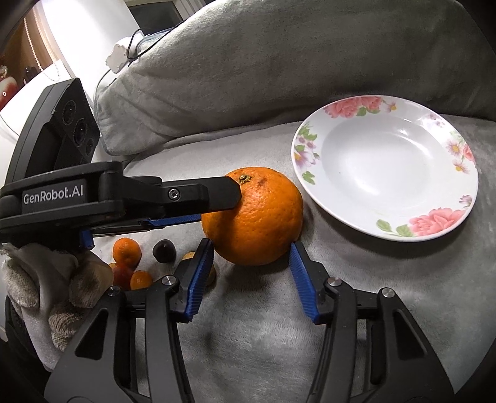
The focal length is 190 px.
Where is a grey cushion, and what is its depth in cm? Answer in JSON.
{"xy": [250, 346], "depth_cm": 9.6}
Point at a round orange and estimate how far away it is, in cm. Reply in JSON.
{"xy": [252, 234], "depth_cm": 10.7}
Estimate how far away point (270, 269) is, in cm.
13.1
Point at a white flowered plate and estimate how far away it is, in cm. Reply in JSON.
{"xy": [386, 165], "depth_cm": 14.0}
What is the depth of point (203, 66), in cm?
20.3
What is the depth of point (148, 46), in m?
0.202
